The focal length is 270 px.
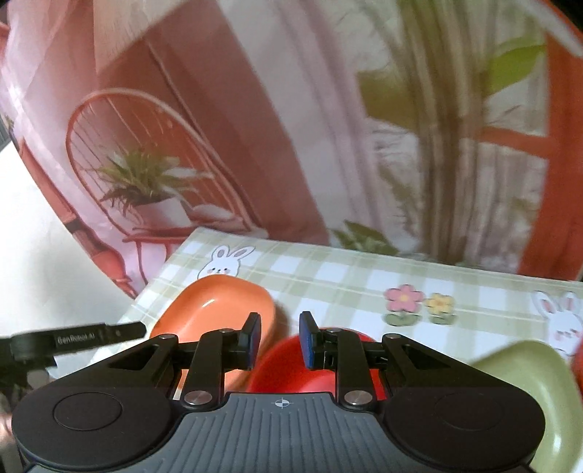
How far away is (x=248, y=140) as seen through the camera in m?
0.321

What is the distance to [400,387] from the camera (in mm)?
58

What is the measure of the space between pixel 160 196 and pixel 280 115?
31.3cm

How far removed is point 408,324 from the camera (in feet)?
0.832

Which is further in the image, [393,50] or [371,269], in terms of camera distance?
[371,269]

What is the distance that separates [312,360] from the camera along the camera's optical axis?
92mm

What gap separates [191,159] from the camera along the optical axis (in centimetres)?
38.0

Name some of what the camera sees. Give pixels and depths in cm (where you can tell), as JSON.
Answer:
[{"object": "orange plate", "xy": [215, 305], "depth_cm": 34.7}, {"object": "red bowl", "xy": [291, 368], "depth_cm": 22.1}, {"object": "green plate", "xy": [528, 378]}]

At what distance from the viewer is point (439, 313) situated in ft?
0.815

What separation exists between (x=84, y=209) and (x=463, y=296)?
2.743ft

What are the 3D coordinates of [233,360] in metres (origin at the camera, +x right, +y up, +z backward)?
(-0.015, -0.035, -0.087)

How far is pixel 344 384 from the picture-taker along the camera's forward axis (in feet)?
0.201

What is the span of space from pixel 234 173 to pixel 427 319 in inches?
12.43

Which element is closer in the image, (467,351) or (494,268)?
(467,351)

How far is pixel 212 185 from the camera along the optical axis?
41.9cm

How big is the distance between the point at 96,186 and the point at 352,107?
22.39 inches

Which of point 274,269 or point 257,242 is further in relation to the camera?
point 257,242

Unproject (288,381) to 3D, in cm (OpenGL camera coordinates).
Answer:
(0.9, -10.9, -21.9)
